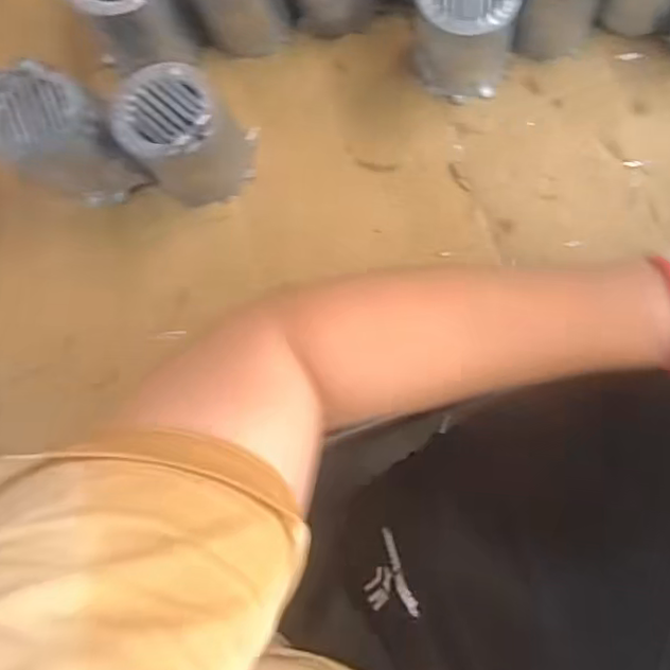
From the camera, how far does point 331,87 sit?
0.60 m

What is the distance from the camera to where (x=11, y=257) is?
0.65 meters

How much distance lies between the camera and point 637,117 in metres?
0.55

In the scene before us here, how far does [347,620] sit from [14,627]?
1.064 feet

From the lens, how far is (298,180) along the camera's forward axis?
612 millimetres

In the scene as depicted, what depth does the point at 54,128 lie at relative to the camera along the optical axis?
533mm

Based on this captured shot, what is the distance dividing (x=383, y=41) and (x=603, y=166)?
0.25 meters

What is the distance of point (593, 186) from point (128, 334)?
454 millimetres

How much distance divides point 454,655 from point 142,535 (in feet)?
1.00

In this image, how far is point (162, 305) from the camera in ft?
2.03

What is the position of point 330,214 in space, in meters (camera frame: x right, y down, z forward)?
(-0.001, -0.121, 0.604)

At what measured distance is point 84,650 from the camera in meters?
0.17

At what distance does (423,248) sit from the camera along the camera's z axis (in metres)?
0.59

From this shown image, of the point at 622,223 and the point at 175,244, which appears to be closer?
the point at 622,223

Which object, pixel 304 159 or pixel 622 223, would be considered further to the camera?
pixel 304 159

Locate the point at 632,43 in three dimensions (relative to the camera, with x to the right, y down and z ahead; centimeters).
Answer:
(29.6, -29.0, 55.6)

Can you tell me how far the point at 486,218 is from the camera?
576 mm

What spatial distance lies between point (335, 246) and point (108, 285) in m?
0.22

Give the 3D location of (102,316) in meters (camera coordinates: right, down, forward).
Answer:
(-0.209, -0.026, 0.623)

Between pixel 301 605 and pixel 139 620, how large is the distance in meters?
0.30
